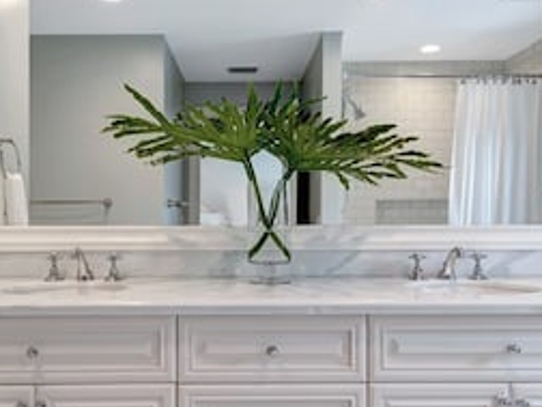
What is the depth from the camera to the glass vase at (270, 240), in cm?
225.0
